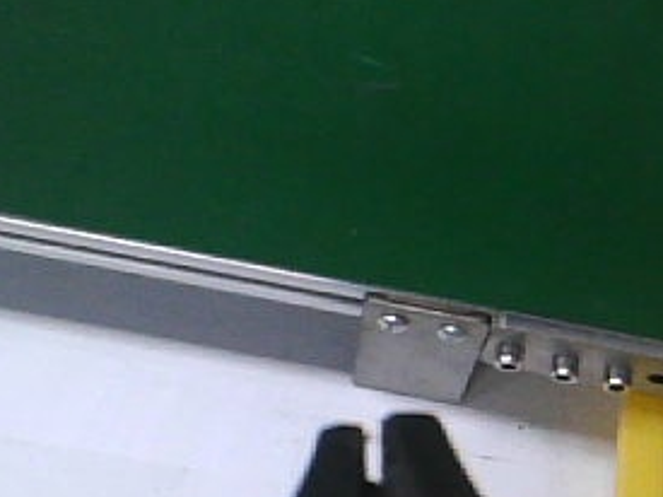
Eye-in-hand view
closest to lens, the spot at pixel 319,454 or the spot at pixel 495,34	The spot at pixel 319,454.
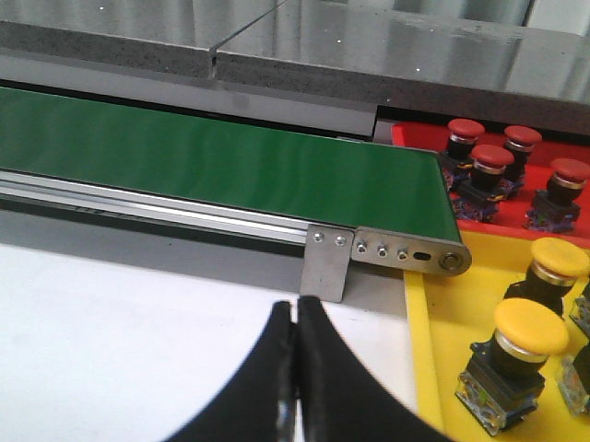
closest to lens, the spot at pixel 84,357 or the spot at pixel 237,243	The spot at pixel 84,357.
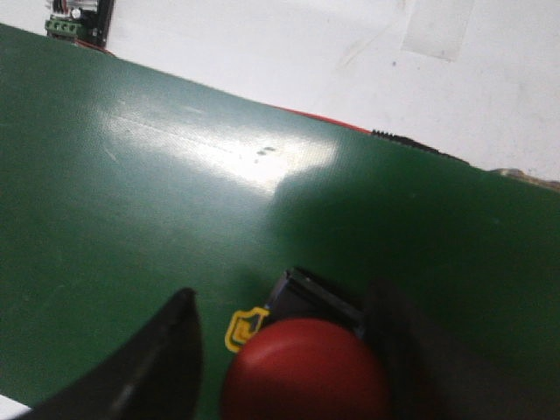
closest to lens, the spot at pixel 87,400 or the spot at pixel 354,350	The spot at pixel 87,400.
